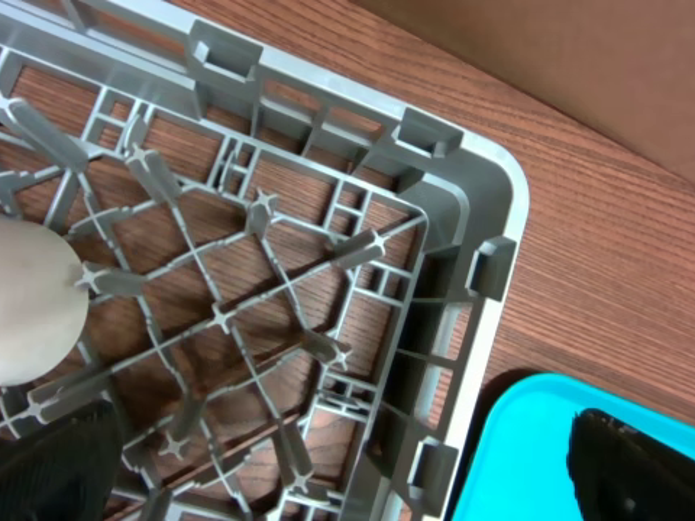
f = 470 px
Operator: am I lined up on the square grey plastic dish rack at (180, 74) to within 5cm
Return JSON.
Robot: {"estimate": false}
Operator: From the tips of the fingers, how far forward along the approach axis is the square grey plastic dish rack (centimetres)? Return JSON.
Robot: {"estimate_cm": 17.0}
